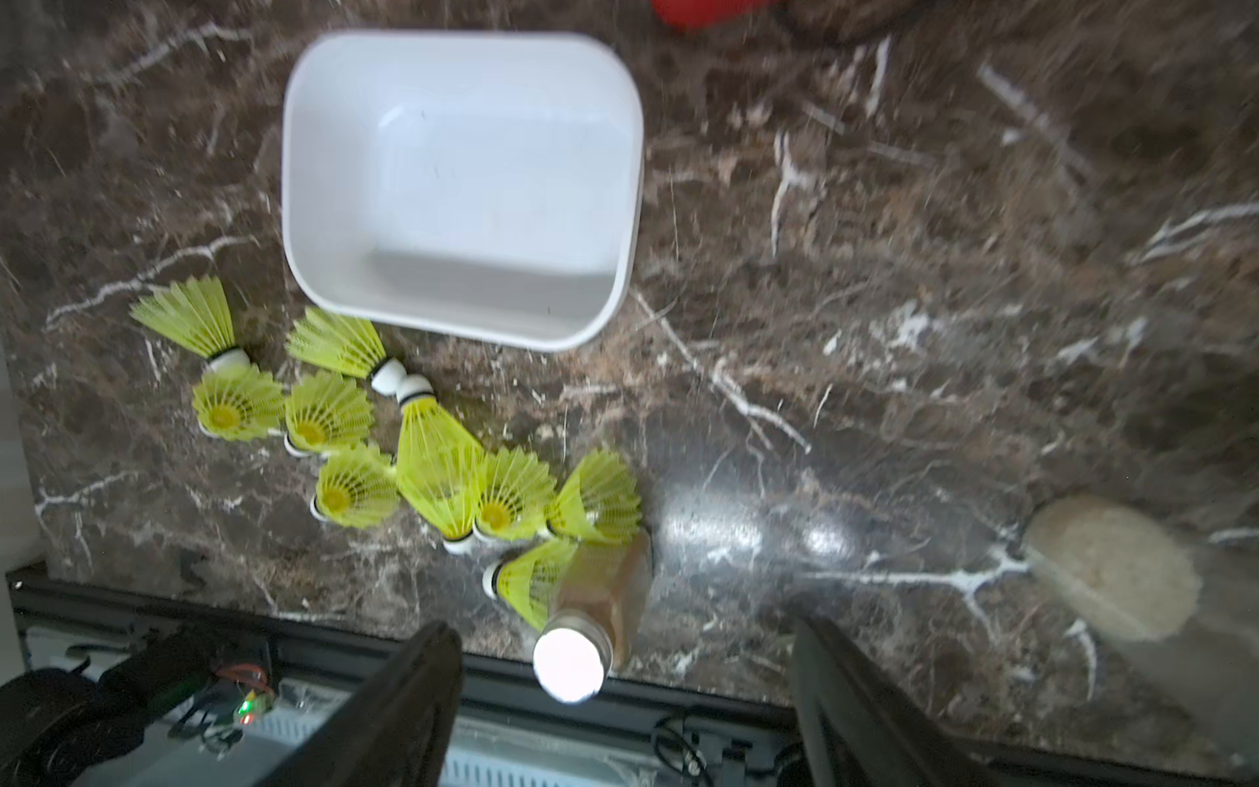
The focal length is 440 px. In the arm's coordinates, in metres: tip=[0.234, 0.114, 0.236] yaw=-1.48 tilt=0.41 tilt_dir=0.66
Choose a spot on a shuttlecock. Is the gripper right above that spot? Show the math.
Shuttlecock: pixel (597, 506)
Spot straight below the gripper: (703, 425)
Offset right in the image ≈ -0.070 m
Offset up in the image ≈ -0.050 m
Image right, in the arm's axes = (cos(yaw), sin(yaw)) = (cos(-1.48), sin(-1.48)) = (0.091, -0.996)
Image up, in the arm's axes = (-sin(yaw), cos(yaw)) = (0.996, 0.091)
Move = offset right · image right + offset up · image up = -0.070 · (0.091, -0.996) + (-0.050) · (0.996, 0.091) = (-0.056, 0.065) m
Target = tip + move = (0.234, 0.114) + (-0.056, 0.065) = (0.178, 0.179) m
Distance to move = √((-0.056)² + 0.065²) = 0.086 m
Lined up (within 0.02 m)? 0.086 ≥ 0.02, so no
